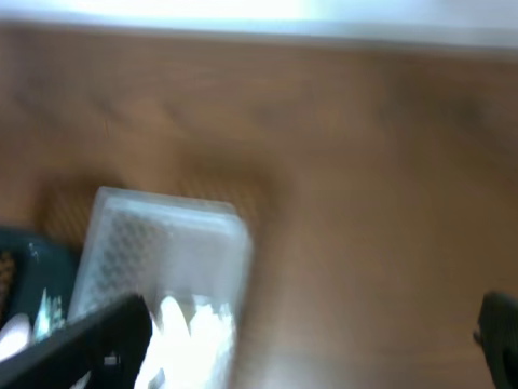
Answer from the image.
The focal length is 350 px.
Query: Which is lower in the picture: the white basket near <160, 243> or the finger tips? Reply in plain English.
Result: The finger tips are lower in the picture.
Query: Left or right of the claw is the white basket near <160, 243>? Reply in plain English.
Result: In this image, the white basket near <160, 243> sits on the gripper's left.
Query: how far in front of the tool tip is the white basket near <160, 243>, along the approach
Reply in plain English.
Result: The approach depth from the fingertips to the white basket near <160, 243> is about 25.2 cm.
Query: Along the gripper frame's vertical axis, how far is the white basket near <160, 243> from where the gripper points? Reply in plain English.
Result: The up/down offset of the white basket near <160, 243> from the tool axis, in gripper coordinates, is 13.8 cm down.
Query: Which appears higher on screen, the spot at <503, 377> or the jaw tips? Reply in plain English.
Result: In the 2D image, the jaw tips appear higher than the spot at <503, 377>.
